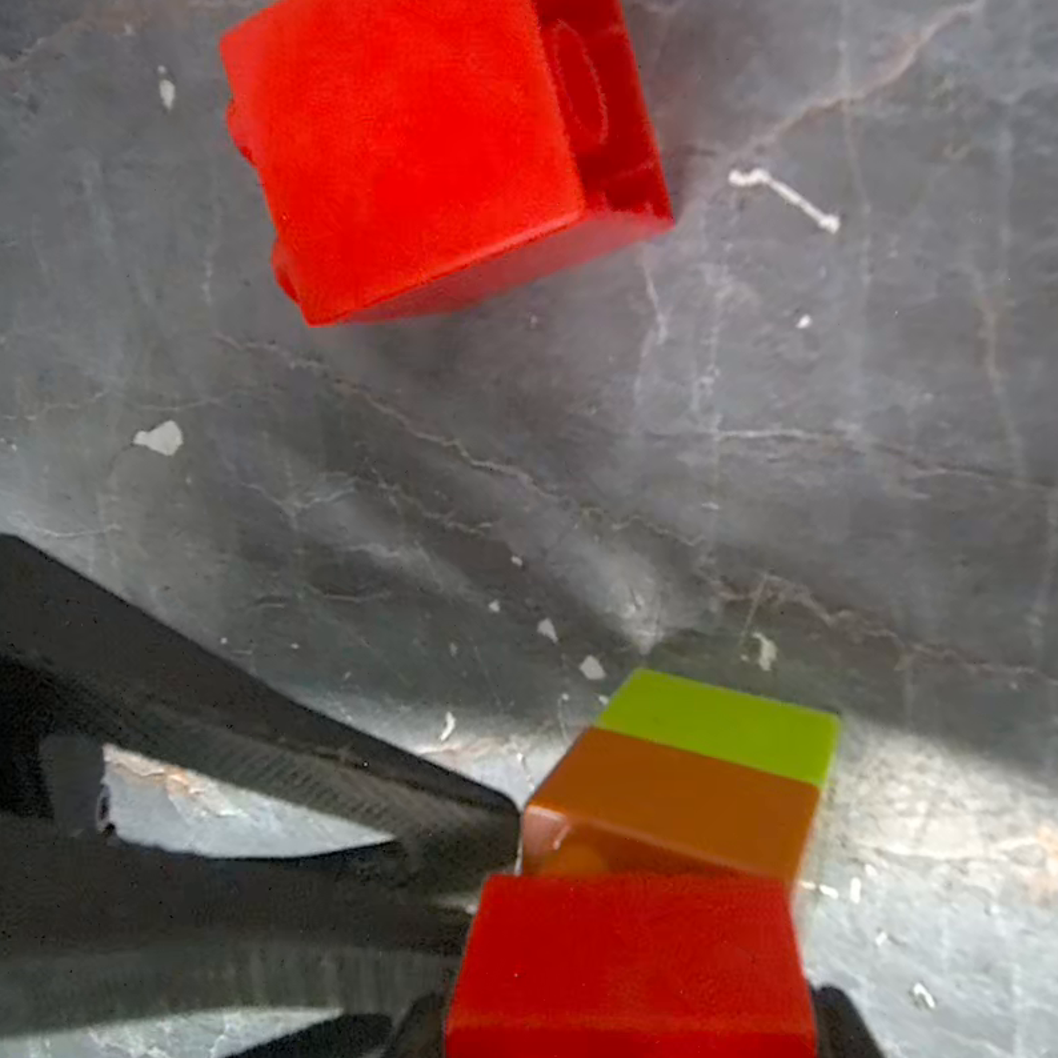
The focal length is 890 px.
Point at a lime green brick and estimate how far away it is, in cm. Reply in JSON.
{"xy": [780, 738], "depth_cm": 12.0}
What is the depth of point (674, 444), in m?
0.127
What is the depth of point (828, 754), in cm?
11.8
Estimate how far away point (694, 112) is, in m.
0.115
